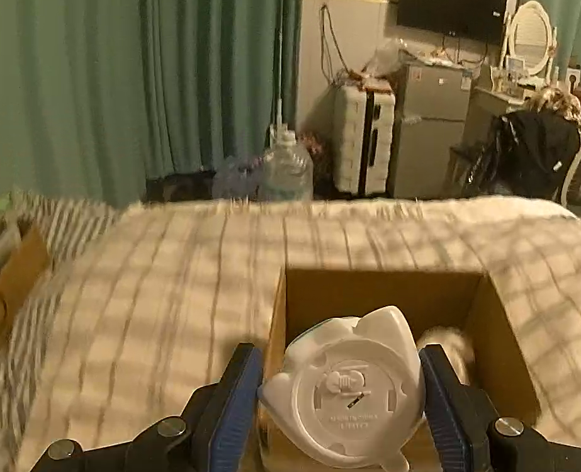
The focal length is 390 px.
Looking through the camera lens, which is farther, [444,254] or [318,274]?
[444,254]

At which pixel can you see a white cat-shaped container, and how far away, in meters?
(344, 391), 0.099 meters

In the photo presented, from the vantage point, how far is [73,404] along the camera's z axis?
11.35 inches

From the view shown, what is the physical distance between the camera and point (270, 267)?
0.510 metres

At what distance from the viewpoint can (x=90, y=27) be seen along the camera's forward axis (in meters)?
1.258

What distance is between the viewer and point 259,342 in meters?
0.414

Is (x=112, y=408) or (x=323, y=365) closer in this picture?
(x=323, y=365)

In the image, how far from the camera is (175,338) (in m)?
0.370

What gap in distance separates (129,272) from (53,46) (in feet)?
3.483

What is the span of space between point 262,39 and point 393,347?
2311 millimetres

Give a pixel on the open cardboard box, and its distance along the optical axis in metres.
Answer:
(505, 328), 0.310 metres

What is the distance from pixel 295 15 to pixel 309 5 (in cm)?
9.8

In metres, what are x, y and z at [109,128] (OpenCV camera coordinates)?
(-0.845, -0.497, 1.610)

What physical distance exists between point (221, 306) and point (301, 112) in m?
2.031

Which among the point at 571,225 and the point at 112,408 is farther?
the point at 571,225

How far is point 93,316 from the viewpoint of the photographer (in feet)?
1.223

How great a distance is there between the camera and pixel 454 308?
0.390 m

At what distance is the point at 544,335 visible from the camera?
36.9 centimetres

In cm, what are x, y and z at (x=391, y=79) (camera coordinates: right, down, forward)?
(53.8, -87.8, 198.0)
